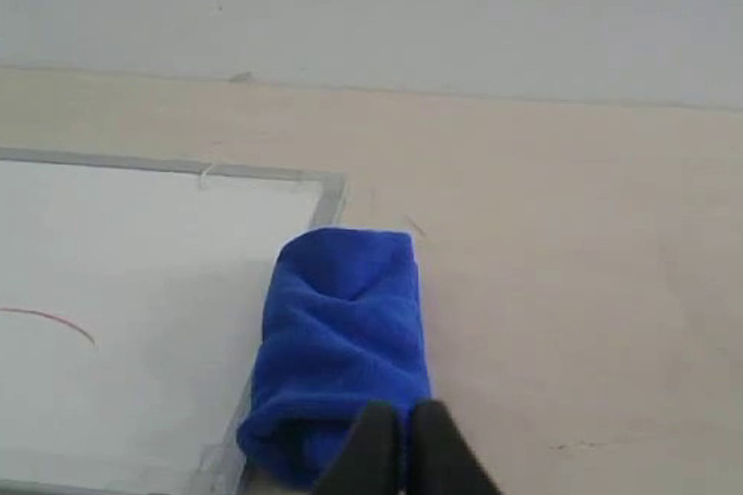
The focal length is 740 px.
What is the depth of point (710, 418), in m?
0.36
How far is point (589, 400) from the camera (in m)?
0.37
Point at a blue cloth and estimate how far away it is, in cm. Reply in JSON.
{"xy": [345, 331], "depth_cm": 34.9}
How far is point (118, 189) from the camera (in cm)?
52.4
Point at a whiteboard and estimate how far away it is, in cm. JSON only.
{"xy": [97, 376], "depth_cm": 37.7}
